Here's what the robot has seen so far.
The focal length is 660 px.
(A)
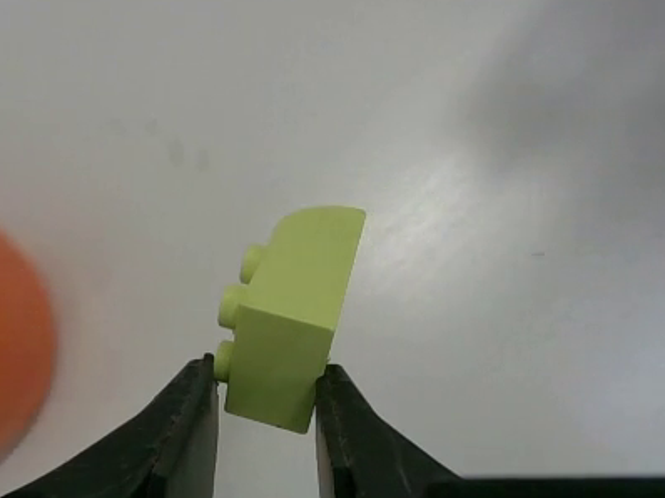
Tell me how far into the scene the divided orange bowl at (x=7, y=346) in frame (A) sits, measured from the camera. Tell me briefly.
275 mm from the camera.
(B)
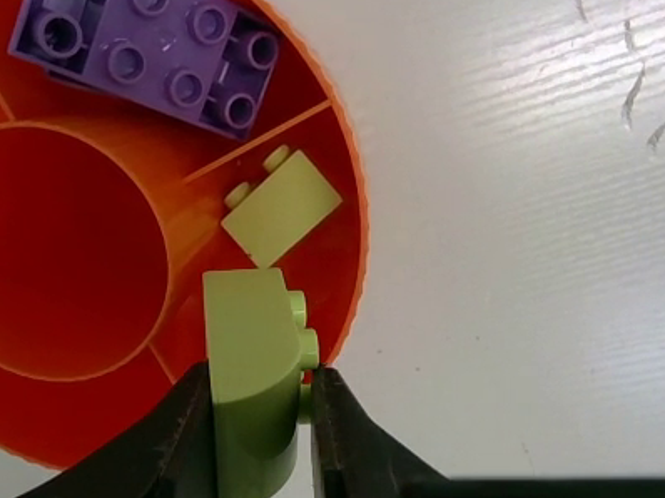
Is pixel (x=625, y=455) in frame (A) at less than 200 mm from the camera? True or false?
false
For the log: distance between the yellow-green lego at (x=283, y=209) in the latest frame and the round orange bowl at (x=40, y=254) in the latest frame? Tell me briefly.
Estimated: 76 mm.
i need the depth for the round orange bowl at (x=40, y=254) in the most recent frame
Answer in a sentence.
It's about 193 mm away.
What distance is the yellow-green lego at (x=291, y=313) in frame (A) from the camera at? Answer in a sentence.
That's 131 mm.
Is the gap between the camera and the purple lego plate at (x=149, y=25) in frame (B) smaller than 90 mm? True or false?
false
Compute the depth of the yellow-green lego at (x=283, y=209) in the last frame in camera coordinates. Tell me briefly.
Close to 184 mm.
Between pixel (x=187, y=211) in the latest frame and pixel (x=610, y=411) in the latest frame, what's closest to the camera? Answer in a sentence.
Pixel (x=187, y=211) in the latest frame is nearer.
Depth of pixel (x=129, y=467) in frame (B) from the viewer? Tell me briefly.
Close to 83 mm.
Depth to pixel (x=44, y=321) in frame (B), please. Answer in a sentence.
The camera is 175 mm from pixel (x=44, y=321) in frame (B).
